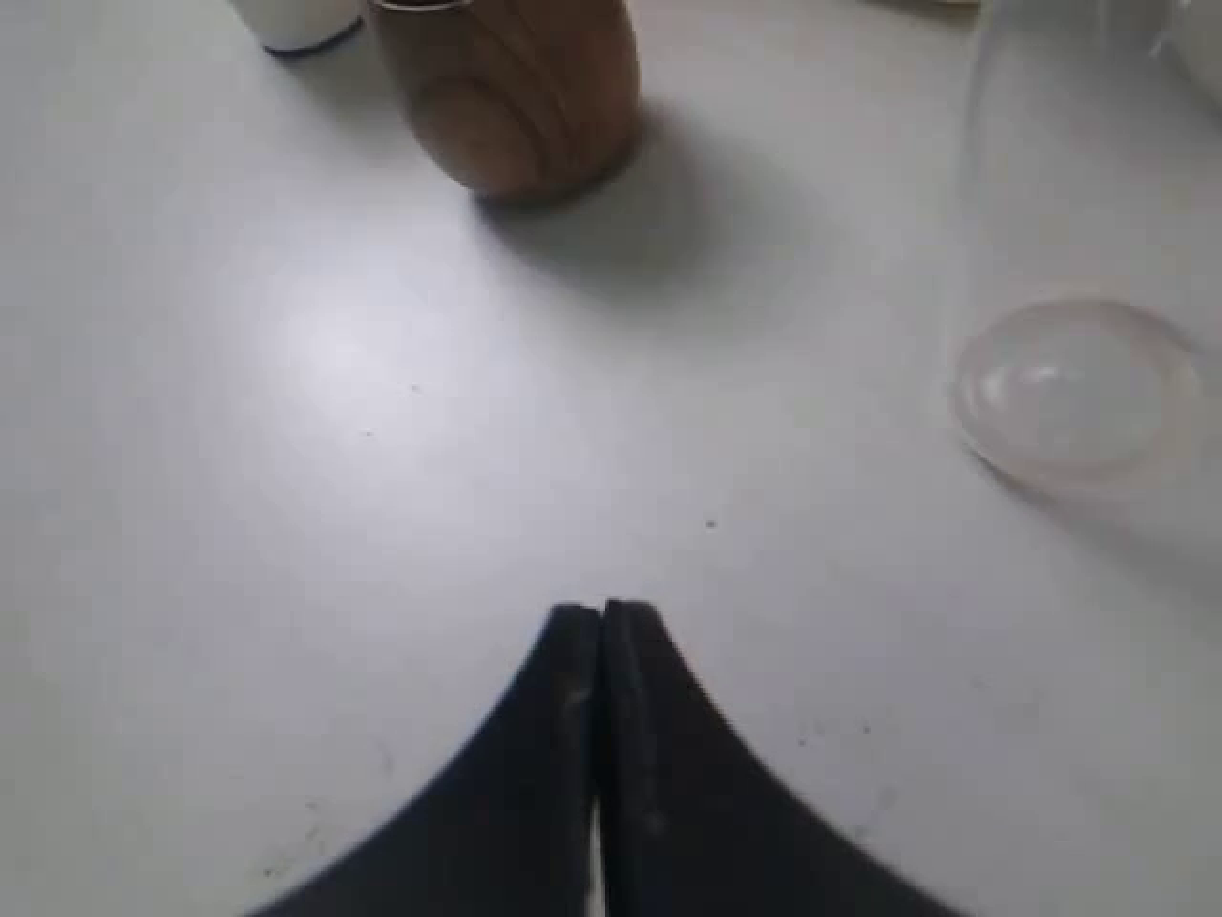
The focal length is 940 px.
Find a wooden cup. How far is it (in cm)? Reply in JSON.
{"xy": [520, 90], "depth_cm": 25.6}
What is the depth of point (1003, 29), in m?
0.297
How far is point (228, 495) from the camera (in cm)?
27.6
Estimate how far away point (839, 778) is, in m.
0.197
